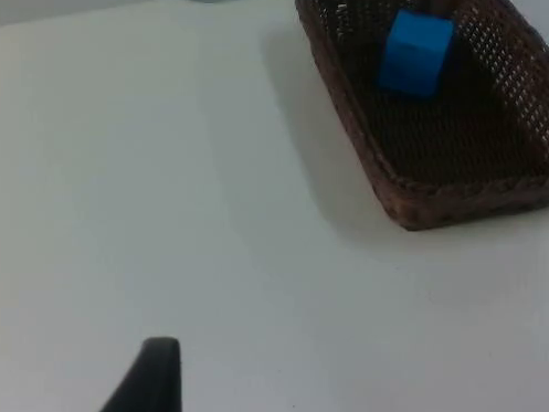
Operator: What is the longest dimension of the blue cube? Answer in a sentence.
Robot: The overall length of the blue cube works out to 71 mm.
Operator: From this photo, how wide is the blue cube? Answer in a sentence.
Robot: The real width of the blue cube is roughly 50 mm.
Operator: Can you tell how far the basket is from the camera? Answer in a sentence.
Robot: In this image, the depth of the basket is roughly 583 mm.
